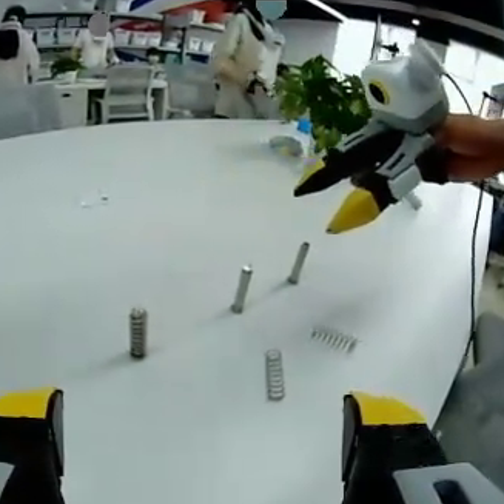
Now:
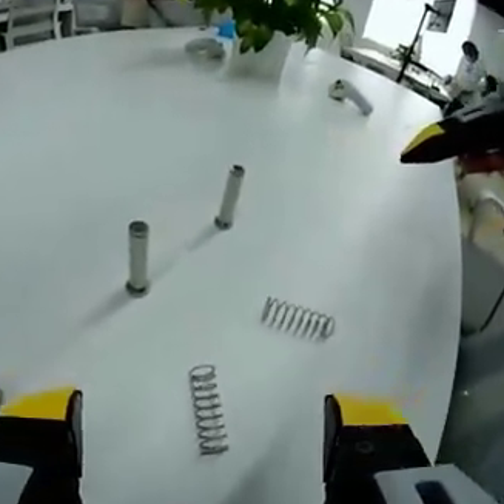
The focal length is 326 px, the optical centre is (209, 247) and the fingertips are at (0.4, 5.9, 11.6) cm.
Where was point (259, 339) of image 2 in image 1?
[309, 347]
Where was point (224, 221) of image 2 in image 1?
[293, 279]
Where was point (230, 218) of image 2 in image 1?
[297, 278]
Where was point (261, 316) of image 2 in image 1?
[311, 335]
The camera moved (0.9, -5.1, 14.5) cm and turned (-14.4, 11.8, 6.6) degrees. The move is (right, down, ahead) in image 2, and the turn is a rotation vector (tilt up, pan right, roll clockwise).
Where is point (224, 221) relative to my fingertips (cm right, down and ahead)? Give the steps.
Match in image 1: (293, 279)
Lens distortion: small
Corrected for the turn = (293, 279) rotated by (14.4, -11.8, -6.6) degrees = (223, 191)
Shift in y = 191 - 221 = -30 px
Pixels from centre = 191 - 247 = -56 px
Depth = (focal length * move down - pixels from centre * move ahead) / shift = (326 * (-5.1) - (-56) * 14.5) / (-30) = (-1662.6 - (-812)) / (-30) = -850.6 / (-30) = 28.4 cm
Right of the camera = (x - centre x) * depth / focal length = (224 - 209) * 28.4 / 326 = 1.3 cm
Down from the camera = (y - centre y) * depth / focal length = (221 - 247) * 28.4 / 326 = -2.3 cm
Offset = (right, down, depth) - fingertips = (1.3, -2.3, 28.4) - (0.4, 5.9, 11.6) = (0.9, -8.2, 16.8) cm
Would the fingertips close on that exact spot? no
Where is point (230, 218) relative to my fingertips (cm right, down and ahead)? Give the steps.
Match in image 1: (297, 278)
Lens distortion: small
Corrected for the turn = (297, 278) rotated by (14.4, -11.8, -6.6) degrees = (226, 189)
Shift in y = 189 - 218 = -29 px
Pixels from centre = 189 - 247 = -58 px
Depth = (focal length * move down - pixels from centre * move ahead) / shift = (326 * (-5.1) - (-58) * 14.5) / (-29) = (-1662.6 - (-841)) / (-29) = -821.6 / (-29) = 28.3 cm
Right of the camera = (x - centre x) * depth / focal length = (230 - 209) * 28.3 / 326 = 1.8 cm
Down from the camera = (y - centre y) * depth / focal length = (218 - 247) * 28.3 / 326 = -2.5 cm
Offset = (right, down, depth) - fingertips = (1.8, -2.5, 28.3) - (0.4, 5.9, 11.6) = (1.4, -8.4, 16.7) cm
Would the fingertips close on that exact spot? no
